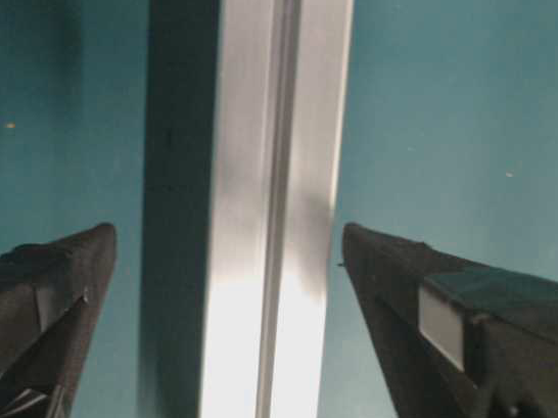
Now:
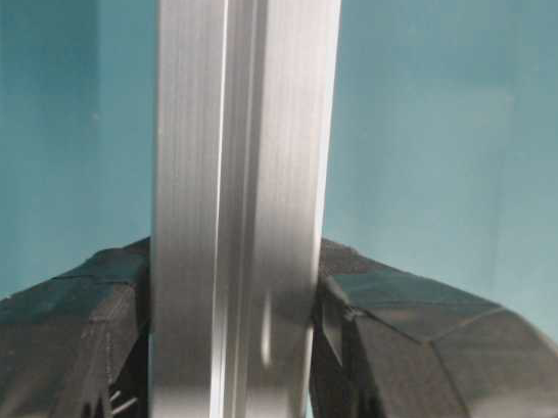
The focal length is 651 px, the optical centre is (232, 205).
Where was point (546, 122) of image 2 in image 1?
out of view
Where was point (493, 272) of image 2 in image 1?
out of view
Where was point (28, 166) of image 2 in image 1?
out of view
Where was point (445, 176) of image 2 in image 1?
out of view
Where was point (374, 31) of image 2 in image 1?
out of view
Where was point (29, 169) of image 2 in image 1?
out of view
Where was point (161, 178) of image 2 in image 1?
moved
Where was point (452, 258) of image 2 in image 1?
out of view
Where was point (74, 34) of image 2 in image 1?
out of view
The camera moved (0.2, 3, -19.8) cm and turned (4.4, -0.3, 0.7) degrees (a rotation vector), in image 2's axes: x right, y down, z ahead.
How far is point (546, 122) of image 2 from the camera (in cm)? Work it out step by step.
In image 1: out of view, so can't triangulate
Depth by eye ≈ 34.1 cm
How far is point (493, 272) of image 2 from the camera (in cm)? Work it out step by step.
In image 1: out of view, so can't triangulate
Depth by eye ≈ 35.3 cm
